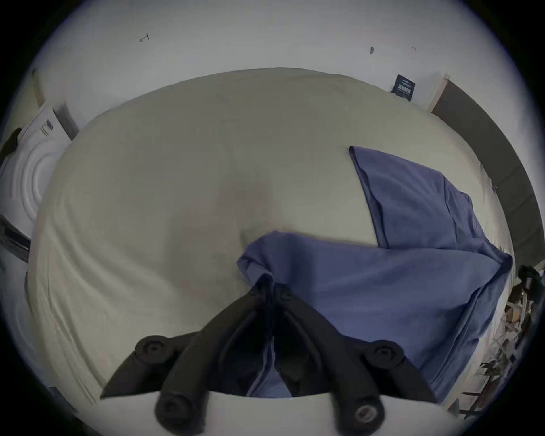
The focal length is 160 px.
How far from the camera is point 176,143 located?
0.194m

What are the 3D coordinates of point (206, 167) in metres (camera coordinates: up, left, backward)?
(0.060, 0.078, -0.172)

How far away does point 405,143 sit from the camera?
9.42 inches

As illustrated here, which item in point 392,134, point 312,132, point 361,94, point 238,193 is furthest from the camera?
point 361,94

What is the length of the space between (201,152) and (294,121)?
150 millimetres

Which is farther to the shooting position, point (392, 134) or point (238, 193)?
point (392, 134)

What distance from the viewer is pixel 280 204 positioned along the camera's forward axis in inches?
6.82

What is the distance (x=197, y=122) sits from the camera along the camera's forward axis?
0.221 meters

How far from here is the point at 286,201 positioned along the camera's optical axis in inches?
6.84

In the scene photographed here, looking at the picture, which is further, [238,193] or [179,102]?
[179,102]

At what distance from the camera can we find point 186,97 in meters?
0.288

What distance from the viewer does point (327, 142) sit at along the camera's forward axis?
0.667 feet

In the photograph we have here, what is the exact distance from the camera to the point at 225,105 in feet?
0.816

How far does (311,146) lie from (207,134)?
14.9cm

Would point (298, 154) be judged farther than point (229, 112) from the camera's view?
No

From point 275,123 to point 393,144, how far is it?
0.730ft

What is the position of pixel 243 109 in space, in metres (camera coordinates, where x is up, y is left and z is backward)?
(0.193, 0.052, -0.240)

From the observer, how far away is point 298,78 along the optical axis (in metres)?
0.369

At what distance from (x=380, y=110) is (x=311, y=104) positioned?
231 millimetres

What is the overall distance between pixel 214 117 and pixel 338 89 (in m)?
0.375

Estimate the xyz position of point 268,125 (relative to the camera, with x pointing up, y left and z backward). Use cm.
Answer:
(14.1, 0.6, -21.6)

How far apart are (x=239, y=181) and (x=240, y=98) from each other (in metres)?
0.231

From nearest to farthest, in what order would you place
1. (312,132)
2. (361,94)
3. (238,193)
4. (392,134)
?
(238,193), (312,132), (392,134), (361,94)
